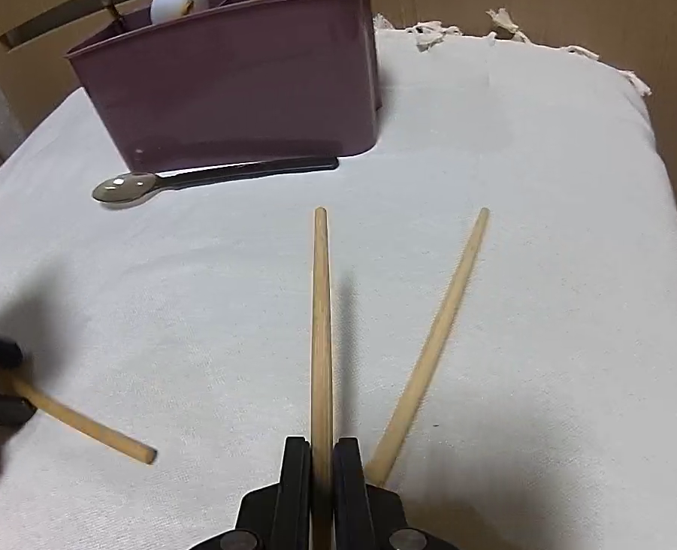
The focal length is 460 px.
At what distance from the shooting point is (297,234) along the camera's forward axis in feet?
0.78

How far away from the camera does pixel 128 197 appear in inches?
11.24

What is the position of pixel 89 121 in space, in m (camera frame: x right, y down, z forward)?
(-0.247, -0.162, 0.402)

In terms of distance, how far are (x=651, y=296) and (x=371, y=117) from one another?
18.0 cm

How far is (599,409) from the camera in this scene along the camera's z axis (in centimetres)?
15.3

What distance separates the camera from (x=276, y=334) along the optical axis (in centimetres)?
19.8

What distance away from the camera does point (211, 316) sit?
8.29 inches

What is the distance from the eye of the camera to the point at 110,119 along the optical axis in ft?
0.89

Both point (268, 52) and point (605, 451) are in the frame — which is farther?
point (268, 52)

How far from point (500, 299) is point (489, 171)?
0.296 feet

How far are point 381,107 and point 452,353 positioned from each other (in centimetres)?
19.7

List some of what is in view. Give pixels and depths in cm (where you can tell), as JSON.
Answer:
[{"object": "white cloth", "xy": [546, 270], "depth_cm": 19.9}, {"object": "purple utensil holder", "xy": [238, 82], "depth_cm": 24.3}, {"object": "wooden chopstick", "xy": [320, 300]}, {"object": "metal spoon", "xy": [200, 181], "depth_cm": 28.1}]

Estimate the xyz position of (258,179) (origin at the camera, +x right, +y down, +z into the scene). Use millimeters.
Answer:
(-48, -58, 275)

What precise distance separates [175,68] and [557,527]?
287 mm

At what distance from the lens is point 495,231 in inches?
8.60

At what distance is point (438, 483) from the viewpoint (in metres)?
0.15

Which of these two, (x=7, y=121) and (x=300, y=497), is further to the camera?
(x=7, y=121)

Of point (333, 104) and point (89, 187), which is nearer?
point (333, 104)
